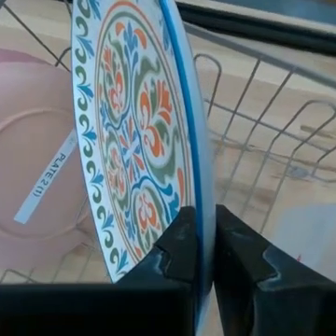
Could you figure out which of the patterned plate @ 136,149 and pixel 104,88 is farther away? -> Pixel 104,88.
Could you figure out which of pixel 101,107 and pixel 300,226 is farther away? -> Pixel 300,226.
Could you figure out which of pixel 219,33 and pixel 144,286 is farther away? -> Pixel 219,33.
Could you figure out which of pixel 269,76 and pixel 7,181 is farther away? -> Pixel 269,76.
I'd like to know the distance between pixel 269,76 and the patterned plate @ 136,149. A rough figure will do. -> 11 inches.
